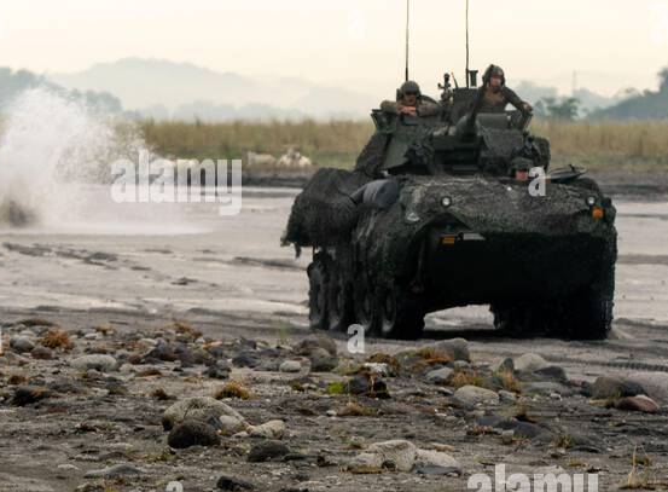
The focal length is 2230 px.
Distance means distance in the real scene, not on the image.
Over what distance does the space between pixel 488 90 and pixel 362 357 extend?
15.8ft

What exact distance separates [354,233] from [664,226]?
22731 mm

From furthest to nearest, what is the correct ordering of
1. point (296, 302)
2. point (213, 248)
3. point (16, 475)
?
point (213, 248), point (296, 302), point (16, 475)

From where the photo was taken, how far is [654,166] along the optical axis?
72.0 metres

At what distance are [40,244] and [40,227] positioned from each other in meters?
6.43

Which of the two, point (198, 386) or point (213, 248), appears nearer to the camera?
point (198, 386)

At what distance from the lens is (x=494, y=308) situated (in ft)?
76.7

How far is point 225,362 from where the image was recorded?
18.4 meters

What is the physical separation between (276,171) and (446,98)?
54.0 metres

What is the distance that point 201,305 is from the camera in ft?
85.5

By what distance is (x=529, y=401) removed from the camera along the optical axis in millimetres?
15953

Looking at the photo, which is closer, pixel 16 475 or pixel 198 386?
pixel 16 475

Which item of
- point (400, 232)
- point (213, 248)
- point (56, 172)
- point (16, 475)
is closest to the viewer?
point (16, 475)

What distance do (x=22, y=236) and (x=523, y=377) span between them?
25706 mm

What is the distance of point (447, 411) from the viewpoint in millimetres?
15441

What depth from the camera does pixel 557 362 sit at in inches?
772

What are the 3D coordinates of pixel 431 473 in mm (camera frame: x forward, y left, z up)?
(12511, -545, -1269)

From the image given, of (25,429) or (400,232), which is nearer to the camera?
(25,429)

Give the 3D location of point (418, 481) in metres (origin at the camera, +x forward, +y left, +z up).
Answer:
(12.25, -0.46, -1.29)

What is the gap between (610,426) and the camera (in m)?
14.8

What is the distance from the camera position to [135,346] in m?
19.8

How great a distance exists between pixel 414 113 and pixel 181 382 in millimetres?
7292

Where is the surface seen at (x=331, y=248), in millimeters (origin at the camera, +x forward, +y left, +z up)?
(23369, 26, -25)
